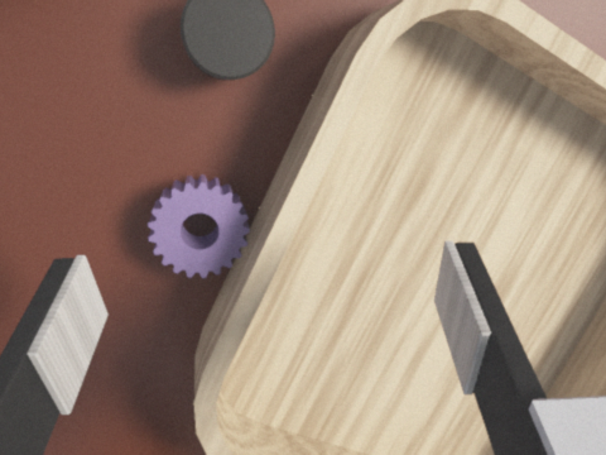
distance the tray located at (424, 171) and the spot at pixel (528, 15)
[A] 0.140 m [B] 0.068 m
[B]
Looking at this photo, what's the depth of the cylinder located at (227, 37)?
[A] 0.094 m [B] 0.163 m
[B]
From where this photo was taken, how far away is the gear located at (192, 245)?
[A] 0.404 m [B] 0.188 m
[B]
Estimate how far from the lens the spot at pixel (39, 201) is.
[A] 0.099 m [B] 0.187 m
[B]
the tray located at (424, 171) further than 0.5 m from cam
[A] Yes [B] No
[B]
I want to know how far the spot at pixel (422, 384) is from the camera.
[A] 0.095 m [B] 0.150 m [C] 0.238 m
[C]
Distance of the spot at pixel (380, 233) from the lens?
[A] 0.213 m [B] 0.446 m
[A]
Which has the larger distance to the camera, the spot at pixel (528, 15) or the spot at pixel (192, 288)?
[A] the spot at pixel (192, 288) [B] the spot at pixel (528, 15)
[A]
